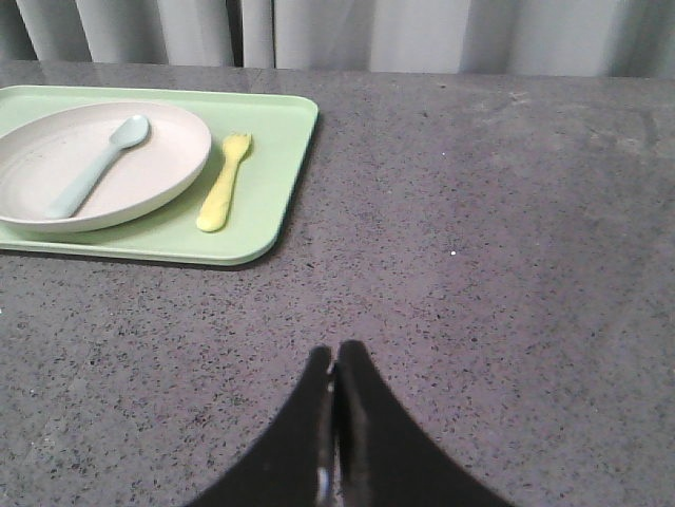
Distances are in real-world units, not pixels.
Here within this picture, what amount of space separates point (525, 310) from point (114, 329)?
266mm

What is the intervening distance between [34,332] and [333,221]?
0.22 metres

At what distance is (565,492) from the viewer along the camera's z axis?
25.1 cm

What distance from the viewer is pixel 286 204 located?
414 millimetres

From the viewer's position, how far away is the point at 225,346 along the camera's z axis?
0.32m

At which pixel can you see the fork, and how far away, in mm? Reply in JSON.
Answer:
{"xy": [224, 184], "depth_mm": 448}

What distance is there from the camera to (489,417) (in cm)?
28.2

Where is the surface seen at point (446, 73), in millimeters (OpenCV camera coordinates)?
(140, -208, 648)

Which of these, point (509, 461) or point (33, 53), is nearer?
point (509, 461)

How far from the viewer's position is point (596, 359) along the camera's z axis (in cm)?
30.9

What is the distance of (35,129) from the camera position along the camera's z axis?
1.622 feet

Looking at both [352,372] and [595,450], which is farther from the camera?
[595,450]

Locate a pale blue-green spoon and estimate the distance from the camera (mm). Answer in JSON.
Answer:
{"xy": [96, 166], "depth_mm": 461}

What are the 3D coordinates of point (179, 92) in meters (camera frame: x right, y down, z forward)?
(-0.171, -0.165, 0.580)

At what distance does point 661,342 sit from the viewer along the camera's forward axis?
0.32 meters

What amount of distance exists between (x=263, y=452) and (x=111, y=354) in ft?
0.92

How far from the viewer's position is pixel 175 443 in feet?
0.90

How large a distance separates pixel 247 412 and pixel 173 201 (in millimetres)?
216

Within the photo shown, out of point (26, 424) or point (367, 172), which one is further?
point (367, 172)
